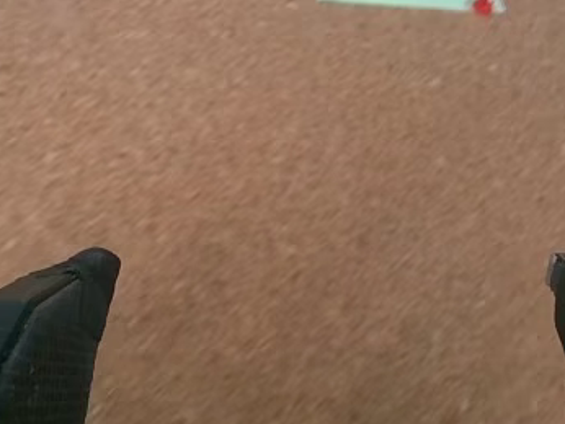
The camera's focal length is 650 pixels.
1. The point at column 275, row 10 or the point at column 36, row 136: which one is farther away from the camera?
The point at column 275, row 10
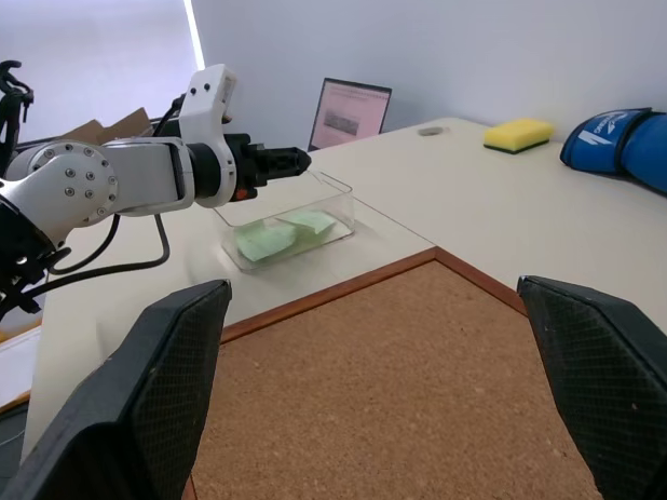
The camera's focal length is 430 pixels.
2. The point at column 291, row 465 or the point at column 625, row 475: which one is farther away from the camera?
The point at column 291, row 465
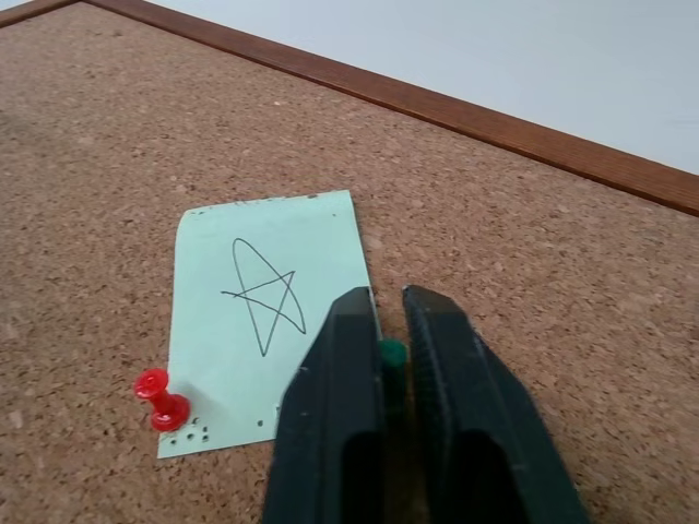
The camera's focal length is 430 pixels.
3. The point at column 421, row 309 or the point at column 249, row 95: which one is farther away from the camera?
The point at column 249, row 95
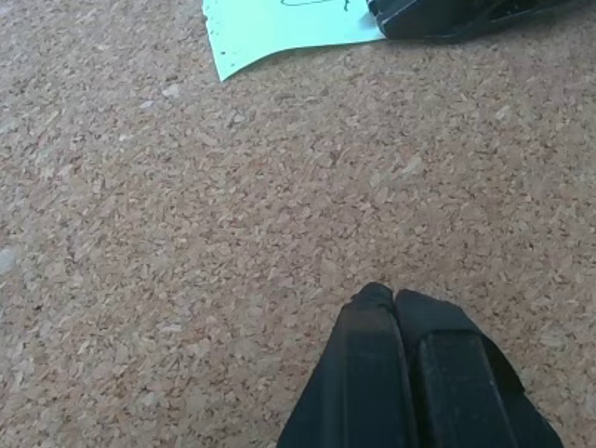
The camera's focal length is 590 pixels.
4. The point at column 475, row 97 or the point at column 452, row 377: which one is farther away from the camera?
The point at column 475, row 97
